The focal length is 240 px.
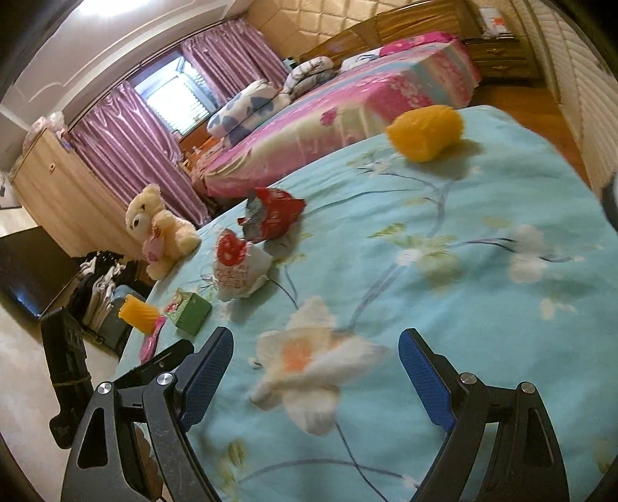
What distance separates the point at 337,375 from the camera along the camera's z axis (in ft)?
0.451

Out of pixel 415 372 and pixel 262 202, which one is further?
pixel 262 202

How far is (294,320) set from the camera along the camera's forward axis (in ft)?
0.620

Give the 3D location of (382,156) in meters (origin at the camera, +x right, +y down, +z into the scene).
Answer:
(0.087, -0.137, 0.271)

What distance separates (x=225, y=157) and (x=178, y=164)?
1.048 m

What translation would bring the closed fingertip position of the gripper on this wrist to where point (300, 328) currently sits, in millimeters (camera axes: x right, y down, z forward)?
(-11, 11, 50)

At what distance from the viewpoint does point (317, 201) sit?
293 millimetres

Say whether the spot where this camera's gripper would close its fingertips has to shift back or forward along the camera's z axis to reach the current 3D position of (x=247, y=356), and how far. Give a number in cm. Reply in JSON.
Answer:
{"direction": "forward", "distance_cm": 6.5}

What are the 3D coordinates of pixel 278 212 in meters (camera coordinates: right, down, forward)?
(-0.040, -0.062, 0.269)

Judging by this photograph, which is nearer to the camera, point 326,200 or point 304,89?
point 326,200

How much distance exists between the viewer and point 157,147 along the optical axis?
176.9 cm

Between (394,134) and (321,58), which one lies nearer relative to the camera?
(394,134)

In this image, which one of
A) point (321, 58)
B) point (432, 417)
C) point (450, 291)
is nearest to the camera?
point (432, 417)

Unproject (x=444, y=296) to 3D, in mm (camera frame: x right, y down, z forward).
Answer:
(78, 18, 128)

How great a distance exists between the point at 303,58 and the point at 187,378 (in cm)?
322.7

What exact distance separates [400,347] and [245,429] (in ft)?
0.426

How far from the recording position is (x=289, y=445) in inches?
4.76

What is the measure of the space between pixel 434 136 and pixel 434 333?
0.587 ft

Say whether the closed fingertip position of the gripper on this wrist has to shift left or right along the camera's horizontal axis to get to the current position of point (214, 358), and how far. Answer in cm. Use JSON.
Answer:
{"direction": "left", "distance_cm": 4.2}

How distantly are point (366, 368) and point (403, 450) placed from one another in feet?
0.179

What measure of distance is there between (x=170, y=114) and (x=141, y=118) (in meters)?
0.642

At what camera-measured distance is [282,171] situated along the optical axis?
0.897 m

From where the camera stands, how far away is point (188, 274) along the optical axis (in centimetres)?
43.3

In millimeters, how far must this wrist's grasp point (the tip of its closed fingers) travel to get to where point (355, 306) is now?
44

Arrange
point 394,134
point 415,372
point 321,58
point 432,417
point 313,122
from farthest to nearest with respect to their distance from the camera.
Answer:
point 321,58
point 313,122
point 394,134
point 415,372
point 432,417

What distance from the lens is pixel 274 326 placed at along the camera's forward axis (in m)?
0.197

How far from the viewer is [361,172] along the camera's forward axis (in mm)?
276
